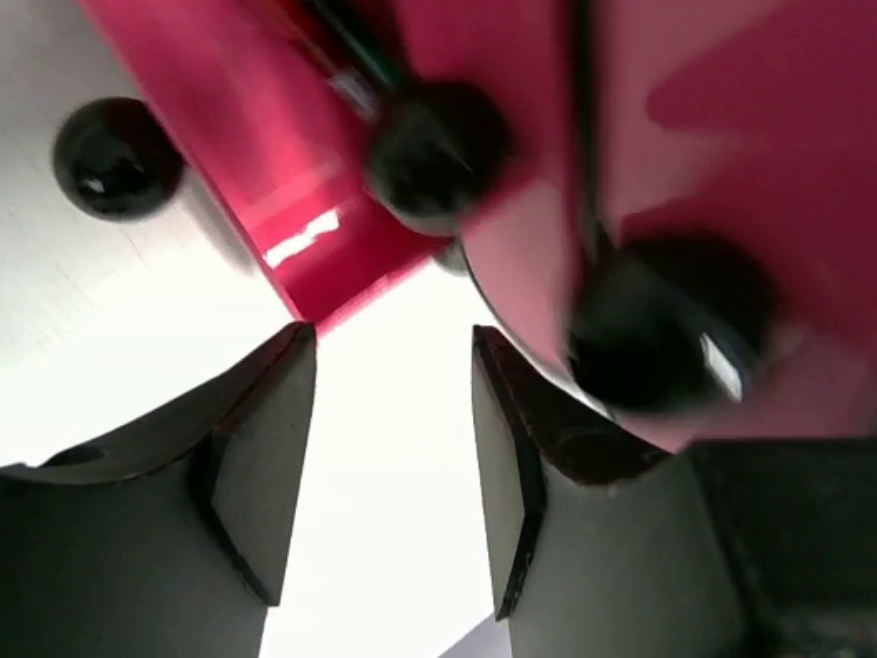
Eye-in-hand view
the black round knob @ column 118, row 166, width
The true width of the black round knob @ column 118, row 166 is 2.8 cm.

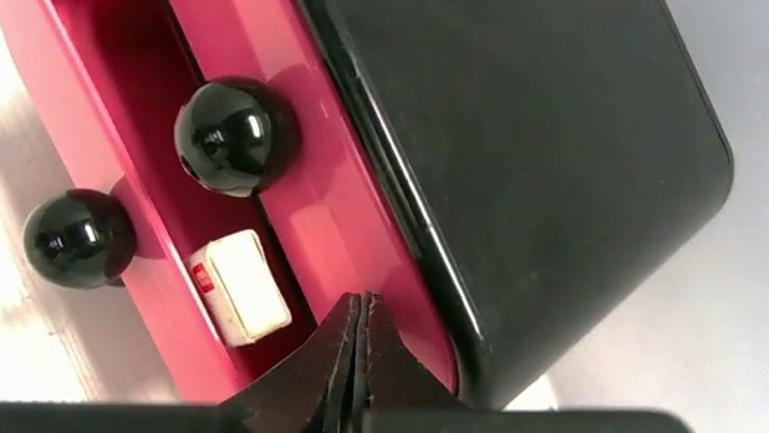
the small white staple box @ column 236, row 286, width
The true width of the small white staple box @ column 236, row 286 is 2.0 cm.

